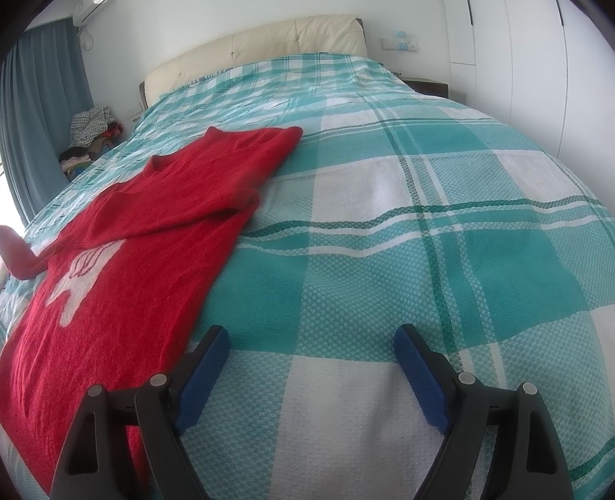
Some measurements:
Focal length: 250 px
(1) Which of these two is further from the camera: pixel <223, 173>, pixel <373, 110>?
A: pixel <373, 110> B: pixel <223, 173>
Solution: A: pixel <373, 110>
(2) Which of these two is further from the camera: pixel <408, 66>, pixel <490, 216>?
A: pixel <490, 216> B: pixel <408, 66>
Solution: B: pixel <408, 66>
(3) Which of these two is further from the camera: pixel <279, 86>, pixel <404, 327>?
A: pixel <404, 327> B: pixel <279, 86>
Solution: B: pixel <279, 86>
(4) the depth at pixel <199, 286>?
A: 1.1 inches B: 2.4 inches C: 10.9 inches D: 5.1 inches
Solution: D: 5.1 inches
